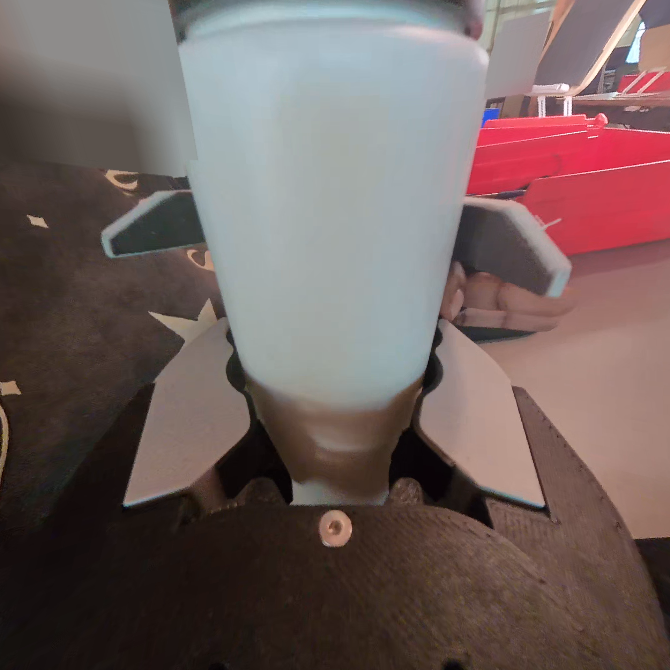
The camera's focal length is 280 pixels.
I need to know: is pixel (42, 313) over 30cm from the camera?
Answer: No.
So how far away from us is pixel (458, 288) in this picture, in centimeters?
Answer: 11.0cm.
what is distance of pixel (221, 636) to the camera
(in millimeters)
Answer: 39mm.
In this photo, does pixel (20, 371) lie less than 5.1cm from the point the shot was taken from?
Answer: No.
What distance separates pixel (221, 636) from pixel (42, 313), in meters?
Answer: 0.152m.
